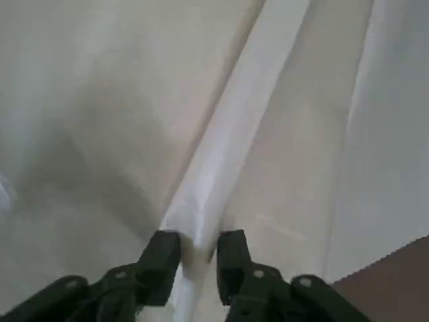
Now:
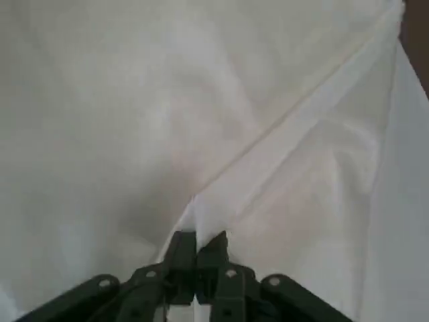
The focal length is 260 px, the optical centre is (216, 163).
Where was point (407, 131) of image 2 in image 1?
[413, 36]
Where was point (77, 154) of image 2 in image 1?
out of view
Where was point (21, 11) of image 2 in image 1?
out of view
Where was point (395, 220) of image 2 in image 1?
[371, 121]
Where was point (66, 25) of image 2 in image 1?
out of view
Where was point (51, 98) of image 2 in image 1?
out of view
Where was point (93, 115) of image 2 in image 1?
out of view
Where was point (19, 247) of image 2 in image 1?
out of view
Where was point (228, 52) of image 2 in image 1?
out of view
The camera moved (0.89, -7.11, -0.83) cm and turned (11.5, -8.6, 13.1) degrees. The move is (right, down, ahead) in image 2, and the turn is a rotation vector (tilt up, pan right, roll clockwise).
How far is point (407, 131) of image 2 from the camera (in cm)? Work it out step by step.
Match in image 1: (413, 36)
Lens distortion: small
With the camera's turn undone = (413, 36) rotated by (-11.5, 8.6, -13.1) degrees = (428, 39)
Parallax in y = 39 - 131 = -92 px
Pixels from centre = 39 - 163 = -124 px
Depth = (focal length * move down - pixels from centre * move ahead) / parallax = (260 * (-7.11) - (-124) * (-0.83)) / (-92) = (-1848.6 - 102.92) / (-92) = -1951.52 / (-92) = 21.2 cm
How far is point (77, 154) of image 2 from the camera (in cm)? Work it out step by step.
Match in image 1: out of view, so can't triangulate
Depth by eye ~ 16.5 cm
